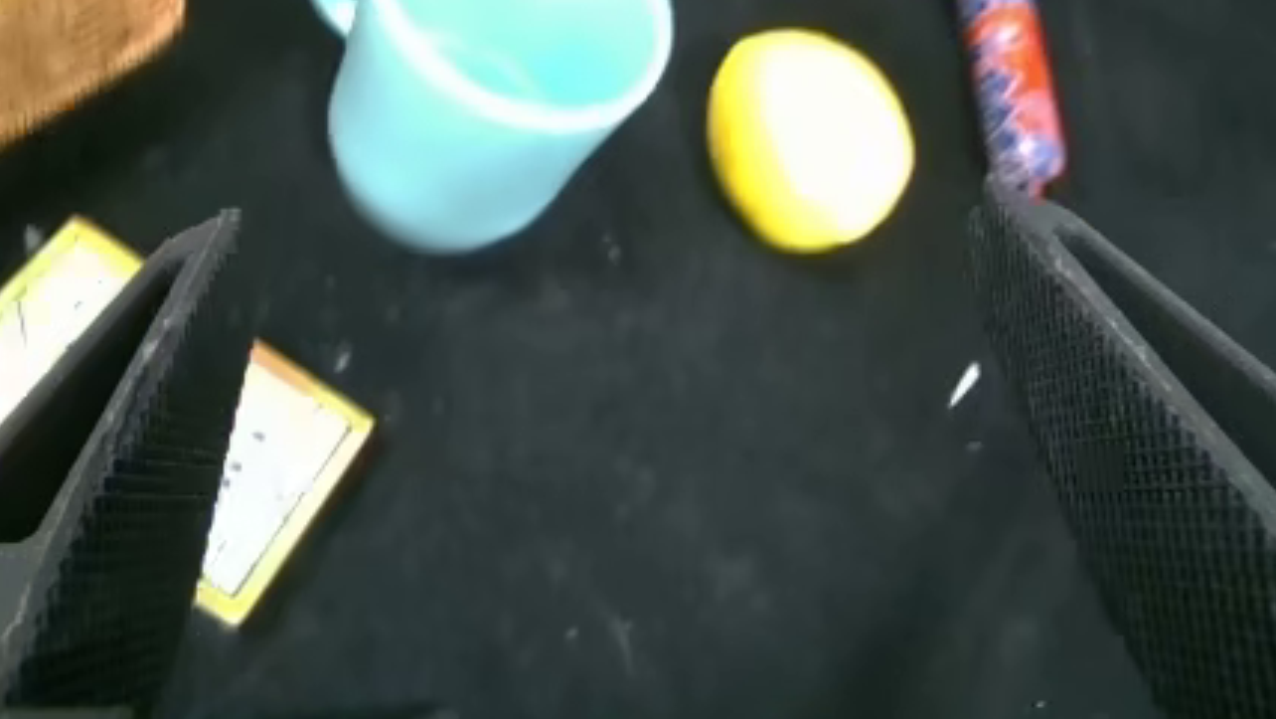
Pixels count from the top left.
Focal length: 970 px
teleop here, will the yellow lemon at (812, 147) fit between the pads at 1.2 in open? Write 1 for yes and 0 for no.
0

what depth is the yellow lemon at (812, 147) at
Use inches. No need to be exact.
about 13 in

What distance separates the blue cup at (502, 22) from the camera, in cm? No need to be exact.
about 29 cm

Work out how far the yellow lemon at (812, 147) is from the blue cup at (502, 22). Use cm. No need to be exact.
about 11 cm

